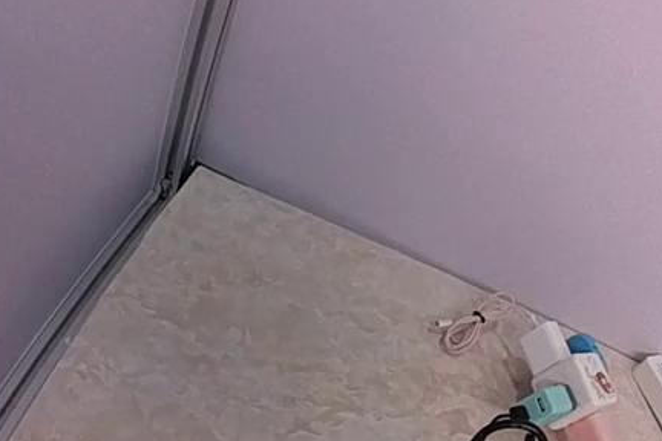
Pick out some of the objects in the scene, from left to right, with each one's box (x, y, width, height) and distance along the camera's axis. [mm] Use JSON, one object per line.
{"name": "white cable", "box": [432, 292, 104, 65], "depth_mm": 537}
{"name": "blue plastic object", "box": [518, 384, 57, 43], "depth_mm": 429}
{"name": "white power adapter", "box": [519, 322, 53, 55], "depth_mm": 492}
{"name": "blue plastic object", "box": [567, 334, 40, 34], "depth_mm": 498}

